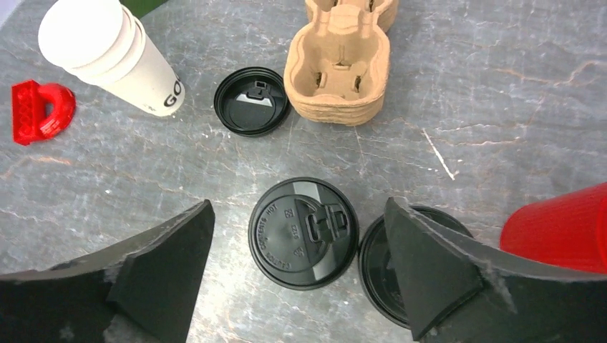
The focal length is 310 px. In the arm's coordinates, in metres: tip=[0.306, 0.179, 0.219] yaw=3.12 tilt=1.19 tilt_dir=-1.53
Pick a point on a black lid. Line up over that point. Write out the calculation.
Black lid: pixel (304, 221)
Spot straight below the gripper: (318, 229)
Error right in the picture ~ -0.011 m
Error up in the picture ~ 0.006 m
Picture right, in the arm's axes = (cos(yaw), sin(yaw)) = (cos(3.12), sin(3.12)) = (-1.000, 0.022)
Picture up, in the arm's axes = (-sin(yaw), cos(yaw)) = (-0.022, -1.000)
Move = error right * picture right + error up * picture up = -0.011 * (-1.000, 0.022) + 0.006 * (-0.022, -1.000) = (0.011, -0.006) m
New position = tip + move = (0.306, 0.179) + (0.011, -0.006) = (0.317, 0.173) m
Length of the move = sqrt(0.011**2 + (-0.006)**2) = 0.013 m
Already lined up (within 0.02 m)? 0.013 < 0.02, so yes
